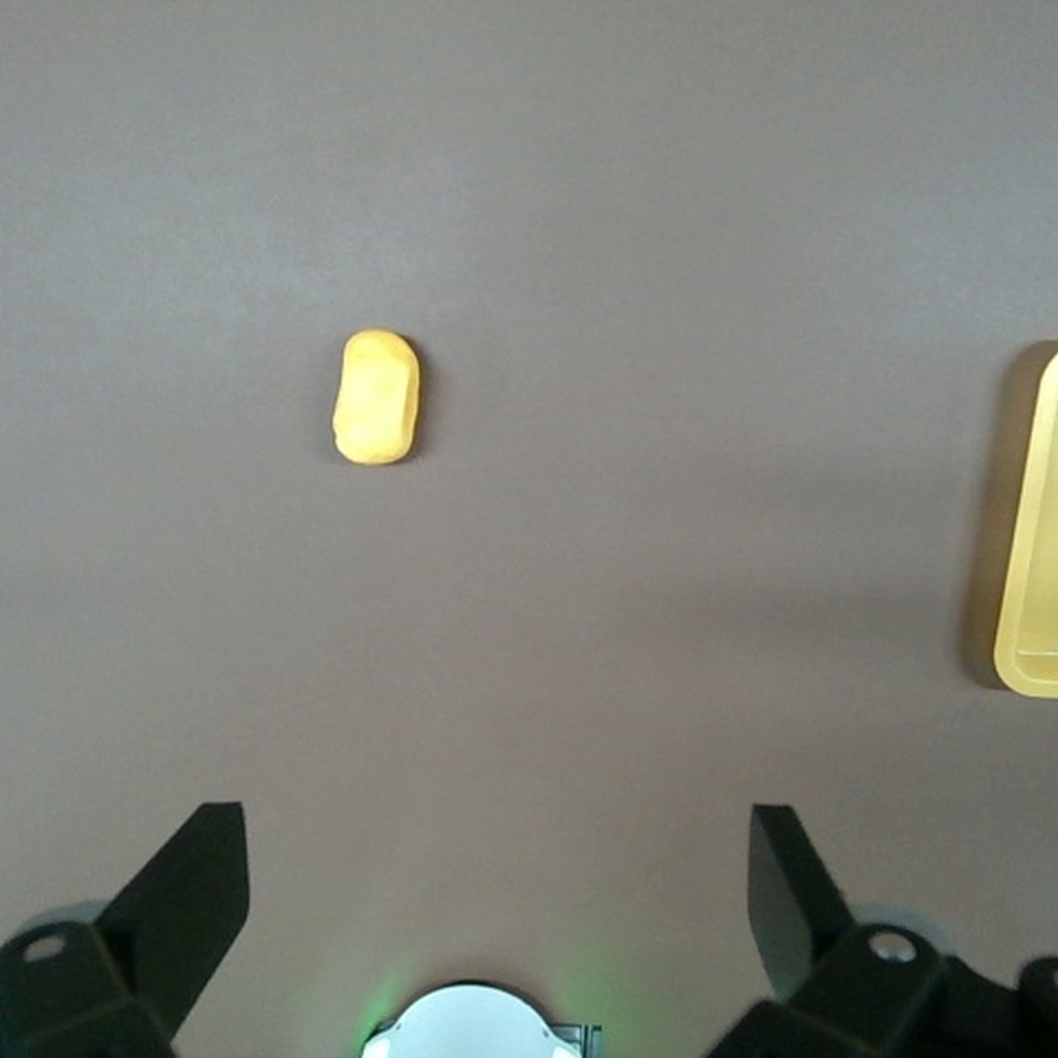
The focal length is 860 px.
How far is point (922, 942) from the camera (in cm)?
10.6
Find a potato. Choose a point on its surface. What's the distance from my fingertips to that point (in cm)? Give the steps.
Where the fingertips would meet: pixel (499, 861), depth ~ 16.4 cm
Potato: pixel (375, 397), depth ~ 57.6 cm
Forward = object depth - fingertip depth = 57.6 - 16.4 = 41.2 cm
Right of the fingertips ~ -10.9 cm
Down from the fingertips ~ -15.7 cm
Total distance = sqrt(forward**2 + right**2 + down**2) = sqrt(41.2**2 + (-10.9)**2 + (-15.7)**2) = 45.4 cm
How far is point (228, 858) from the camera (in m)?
0.144
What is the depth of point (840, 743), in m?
0.663
